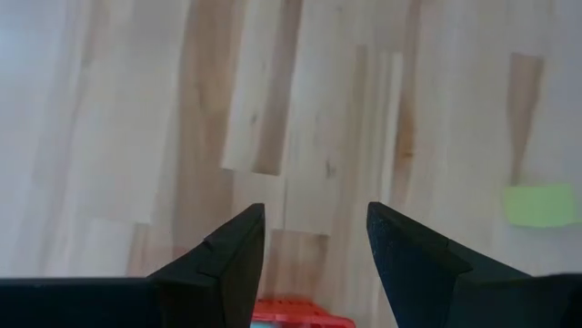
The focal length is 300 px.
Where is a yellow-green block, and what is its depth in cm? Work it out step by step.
Position in the image: (540, 205)
Edge pixels: (541, 185), (543, 227)
Apparent size = √((543 - 541)² + (227 - 185)²) = 42 px
True size ≈ 3.0 cm
Depth = focal length · true size / apparent size = 300 · 3.0 / 42 = 21.4 cm
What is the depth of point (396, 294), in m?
0.084
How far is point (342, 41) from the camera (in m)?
0.238
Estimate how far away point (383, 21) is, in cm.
24.3
